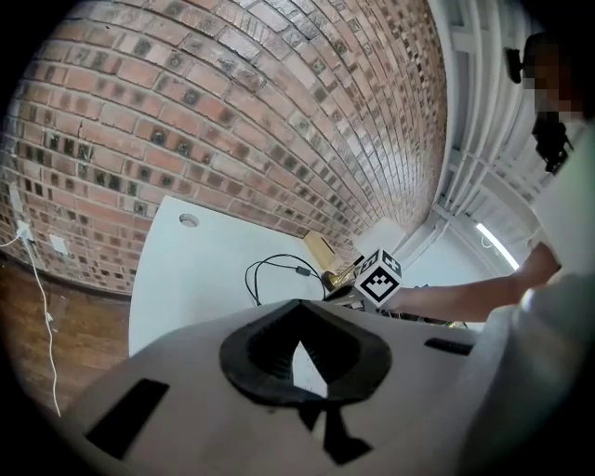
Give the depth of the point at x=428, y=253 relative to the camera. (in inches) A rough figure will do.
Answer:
101
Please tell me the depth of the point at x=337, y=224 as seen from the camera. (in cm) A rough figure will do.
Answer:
91
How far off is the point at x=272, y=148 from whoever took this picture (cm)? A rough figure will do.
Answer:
41
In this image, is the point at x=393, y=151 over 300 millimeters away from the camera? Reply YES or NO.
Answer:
YES
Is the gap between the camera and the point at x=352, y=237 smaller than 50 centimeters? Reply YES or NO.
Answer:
NO
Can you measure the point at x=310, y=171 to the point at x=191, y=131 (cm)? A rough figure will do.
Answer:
43
